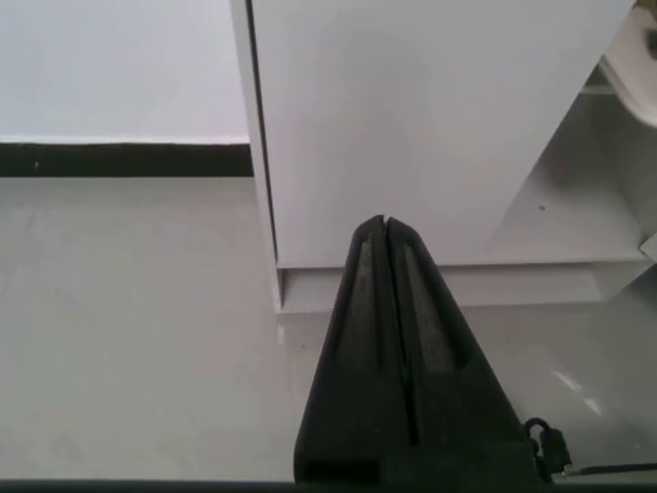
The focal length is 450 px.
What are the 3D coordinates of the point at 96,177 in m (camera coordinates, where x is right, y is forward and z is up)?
(-0.313, 0.617, 0.094)

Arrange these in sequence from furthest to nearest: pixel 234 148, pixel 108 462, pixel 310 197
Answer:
pixel 234 148
pixel 108 462
pixel 310 197

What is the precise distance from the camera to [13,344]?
49.9 centimetres

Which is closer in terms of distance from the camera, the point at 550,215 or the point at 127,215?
the point at 550,215

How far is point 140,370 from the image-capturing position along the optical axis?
19.32 inches

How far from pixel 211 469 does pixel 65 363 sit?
0.20m

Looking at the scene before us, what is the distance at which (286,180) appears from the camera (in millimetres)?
332

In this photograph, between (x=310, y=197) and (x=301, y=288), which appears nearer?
(x=310, y=197)

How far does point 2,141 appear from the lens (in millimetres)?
571

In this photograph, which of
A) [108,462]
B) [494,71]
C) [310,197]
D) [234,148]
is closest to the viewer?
[494,71]

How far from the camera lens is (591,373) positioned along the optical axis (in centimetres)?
50.9

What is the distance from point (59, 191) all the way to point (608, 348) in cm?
72.9

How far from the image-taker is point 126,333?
20.13 inches

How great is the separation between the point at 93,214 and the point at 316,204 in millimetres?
375

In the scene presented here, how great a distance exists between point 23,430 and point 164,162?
34.2cm

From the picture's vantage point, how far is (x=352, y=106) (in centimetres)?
28.0

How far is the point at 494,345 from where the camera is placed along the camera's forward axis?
1.723 feet

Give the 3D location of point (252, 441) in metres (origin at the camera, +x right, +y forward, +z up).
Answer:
(-0.077, 0.456, -0.198)

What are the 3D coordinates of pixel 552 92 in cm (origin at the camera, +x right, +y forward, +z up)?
(14.1, 27.7, 9.8)

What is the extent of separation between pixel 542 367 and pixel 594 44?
1.245ft

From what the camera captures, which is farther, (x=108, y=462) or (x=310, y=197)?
(x=108, y=462)

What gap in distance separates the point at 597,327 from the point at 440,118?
0.41m

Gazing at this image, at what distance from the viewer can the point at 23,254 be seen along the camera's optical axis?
557 millimetres
